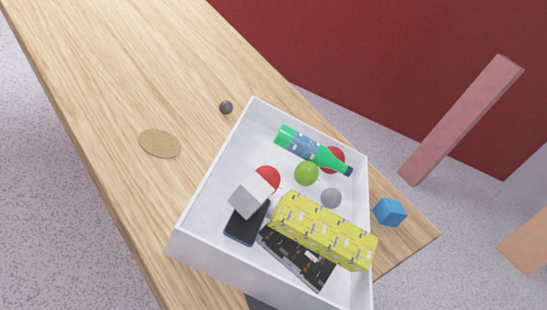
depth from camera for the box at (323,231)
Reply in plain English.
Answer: 77.6 centimeters, roughly.
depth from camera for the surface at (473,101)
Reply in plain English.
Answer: 260.3 centimeters, roughly.
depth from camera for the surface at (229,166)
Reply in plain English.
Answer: 98.9 centimeters, roughly.
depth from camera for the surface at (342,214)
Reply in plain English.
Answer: 105.3 centimeters, roughly.
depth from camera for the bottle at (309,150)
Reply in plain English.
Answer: 105.1 centimeters, roughly.
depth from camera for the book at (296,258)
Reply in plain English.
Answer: 83.5 centimeters, roughly.
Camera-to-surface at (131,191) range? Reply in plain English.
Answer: 78.9 centimeters.
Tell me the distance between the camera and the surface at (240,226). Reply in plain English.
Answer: 81.6 centimeters, roughly.
